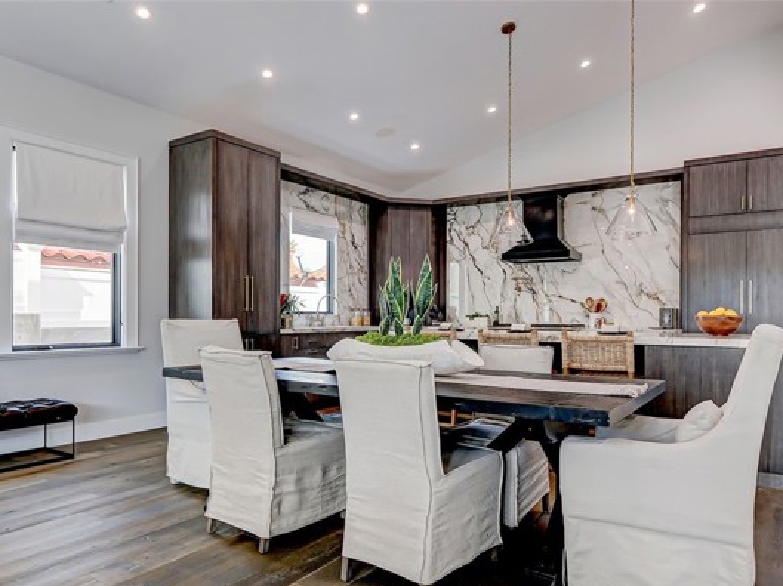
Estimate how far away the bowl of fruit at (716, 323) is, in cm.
353.8
